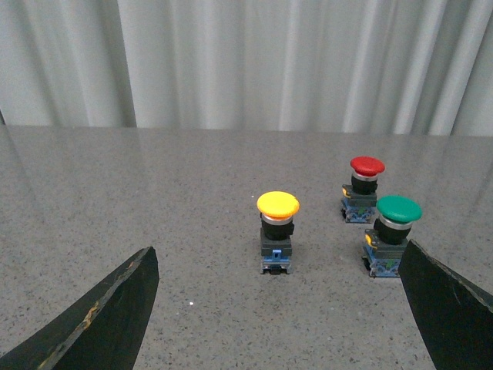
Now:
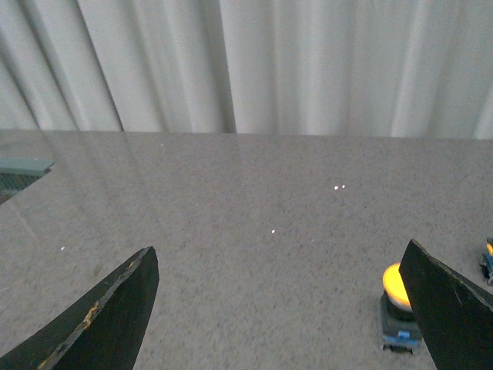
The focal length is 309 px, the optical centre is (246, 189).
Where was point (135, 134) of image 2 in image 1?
[19, 128]
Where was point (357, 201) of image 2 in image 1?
[248, 174]
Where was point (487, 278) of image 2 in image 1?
[345, 218]
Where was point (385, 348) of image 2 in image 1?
[265, 271]
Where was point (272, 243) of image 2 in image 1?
[167, 208]
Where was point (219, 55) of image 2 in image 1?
[117, 48]
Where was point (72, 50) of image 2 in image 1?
out of view
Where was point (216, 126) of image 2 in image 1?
[115, 119]
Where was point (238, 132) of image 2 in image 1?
[138, 126]
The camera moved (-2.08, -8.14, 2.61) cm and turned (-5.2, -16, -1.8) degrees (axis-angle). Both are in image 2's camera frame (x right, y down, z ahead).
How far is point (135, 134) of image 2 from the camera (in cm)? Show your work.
Same point in image 1: (19, 128)
Lens distortion: small
With the camera's turn undone = (19, 128) rotated by (5.2, 16, 1.8) degrees = (131, 104)
Parallax in y = 104 - 134 = -30 px
Pixels from centre = 104 - 189 = -85 px
Depth = (focal length × move down - pixels from centre × move ahead) / parallax = (309 × (-8.14) - (-85) × 2.61) / (-30) = (-2515.26 - (-221.85)) / (-30) = -2293.41 / (-30) = 76.4 cm
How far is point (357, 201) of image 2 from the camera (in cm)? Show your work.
Same point in image 1: (248, 174)
Lens distortion: small
With the camera's turn undone = (248, 174) rotated by (5.2, 16, 1.8) degrees = (338, 146)
Parallax in y = 146 - 201 = -55 px
Pixels from centre = 146 - 189 = -43 px
Depth = (focal length × move down - pixels from centre × move ahead) / parallax = (309 × (-8.14) - (-43) × 2.61) / (-55) = (-2515.26 - (-112.23)) / (-55) = -2403.03 / (-55) = 43.7 cm
